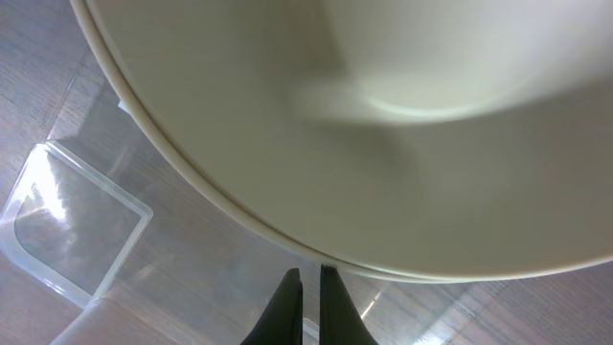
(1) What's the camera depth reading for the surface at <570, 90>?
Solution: 128mm
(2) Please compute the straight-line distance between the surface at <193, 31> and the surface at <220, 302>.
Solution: 149mm
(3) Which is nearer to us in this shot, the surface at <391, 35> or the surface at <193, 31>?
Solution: the surface at <193, 31>
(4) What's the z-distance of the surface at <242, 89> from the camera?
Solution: 119mm
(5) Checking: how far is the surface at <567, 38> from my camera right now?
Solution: 127mm
